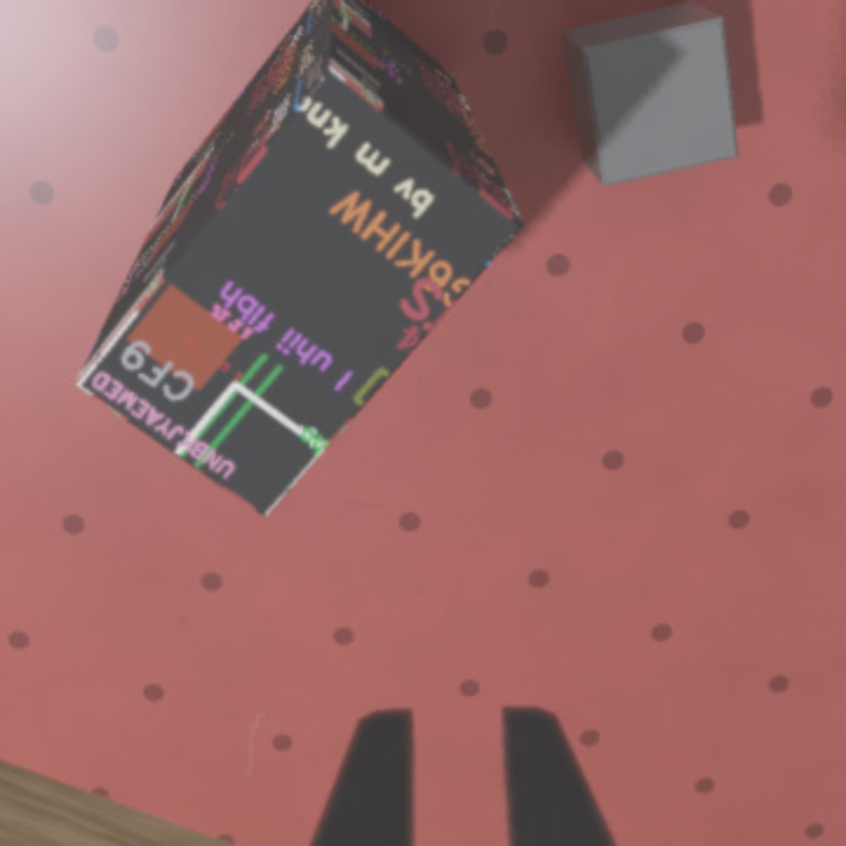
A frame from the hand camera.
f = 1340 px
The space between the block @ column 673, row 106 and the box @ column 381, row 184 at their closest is 3.0 cm.
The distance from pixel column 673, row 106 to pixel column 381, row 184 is 14.1 cm.
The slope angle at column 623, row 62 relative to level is 0 deg.
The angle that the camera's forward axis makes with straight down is 24 deg.
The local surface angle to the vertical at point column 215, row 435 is 90 deg.
